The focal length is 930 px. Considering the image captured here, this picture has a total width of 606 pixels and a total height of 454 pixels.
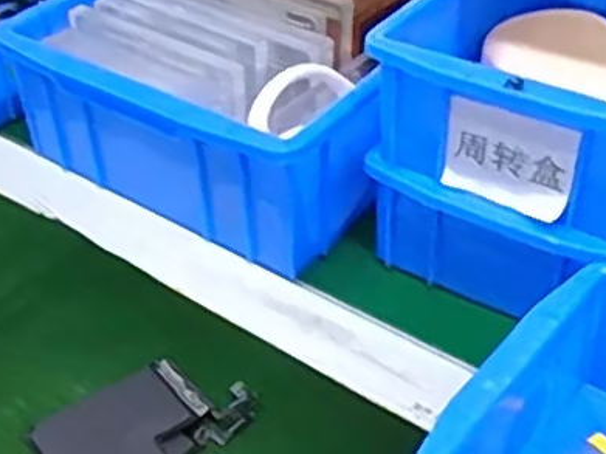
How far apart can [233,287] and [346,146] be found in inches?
3.46

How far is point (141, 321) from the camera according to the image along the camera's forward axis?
442mm

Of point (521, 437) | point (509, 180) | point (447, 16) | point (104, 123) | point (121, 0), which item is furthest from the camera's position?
point (121, 0)

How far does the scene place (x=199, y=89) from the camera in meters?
0.458

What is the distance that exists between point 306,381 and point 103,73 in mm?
181

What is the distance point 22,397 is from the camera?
396 mm

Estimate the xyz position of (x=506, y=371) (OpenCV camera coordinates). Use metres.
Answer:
(0.068, 0.049, 0.318)

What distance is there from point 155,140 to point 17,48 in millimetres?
97

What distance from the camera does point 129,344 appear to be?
1.418 ft

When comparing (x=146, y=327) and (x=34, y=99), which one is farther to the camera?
(x=34, y=99)

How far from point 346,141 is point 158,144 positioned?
9.4 centimetres

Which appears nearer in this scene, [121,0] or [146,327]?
[146,327]

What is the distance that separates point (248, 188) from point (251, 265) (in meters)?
0.048

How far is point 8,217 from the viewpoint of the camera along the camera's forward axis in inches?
19.33

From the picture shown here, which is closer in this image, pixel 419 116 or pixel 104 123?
pixel 419 116

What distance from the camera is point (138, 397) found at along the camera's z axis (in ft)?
1.238

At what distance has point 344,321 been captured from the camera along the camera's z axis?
1.388ft

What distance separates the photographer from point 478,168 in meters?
0.392

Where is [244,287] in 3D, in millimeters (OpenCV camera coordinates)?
(-29, 30, 450)

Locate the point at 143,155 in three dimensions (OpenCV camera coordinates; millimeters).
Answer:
(-82, -36, 472)

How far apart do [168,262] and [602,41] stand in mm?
226

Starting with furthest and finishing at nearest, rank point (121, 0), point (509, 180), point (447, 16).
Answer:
1. point (121, 0)
2. point (447, 16)
3. point (509, 180)

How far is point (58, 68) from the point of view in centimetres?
46.4
